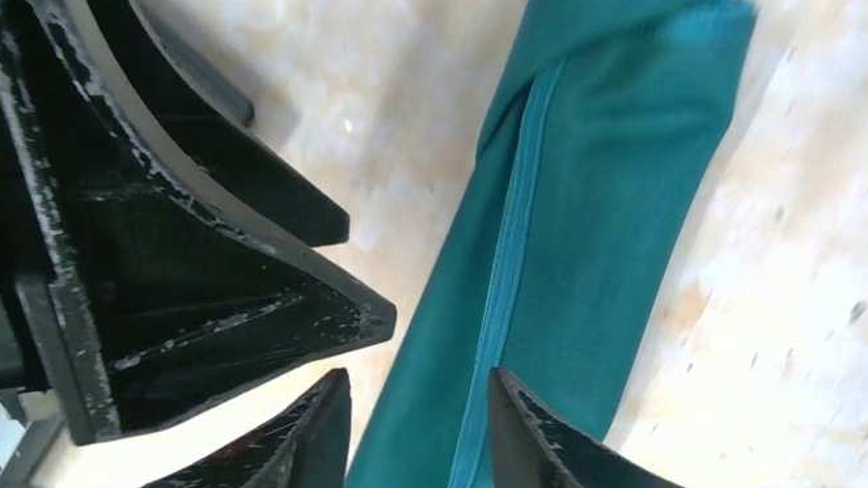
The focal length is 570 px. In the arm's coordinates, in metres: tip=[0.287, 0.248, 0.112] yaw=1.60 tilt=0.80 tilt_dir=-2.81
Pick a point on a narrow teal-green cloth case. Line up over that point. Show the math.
Narrow teal-green cloth case: at (612, 106)
Going straight down, the gripper lands at: (482, 327)
Error right in the picture: about 0.046 m
Error up in the picture: about 0.083 m
Picture right, in the arm's axes = (cos(yaw), sin(yaw)) = (cos(1.60), sin(1.60)) = (-0.029, 1.000)
Picture up, in the arm's axes = (-sin(yaw), cos(yaw)) = (-1.000, -0.029)
Move = error right * picture right + error up * picture up = 0.046 * (-0.029, 1.000) + 0.083 * (-1.000, -0.029) = (-0.084, 0.044) m
Target = tip + move = (0.287, 0.248) + (-0.084, 0.044) = (0.203, 0.292) m
Length of the move = sqrt((-0.084)^2 + 0.044^2) = 0.095 m
Already lined up (within 0.02 m)? 0.095 >= 0.02, so no
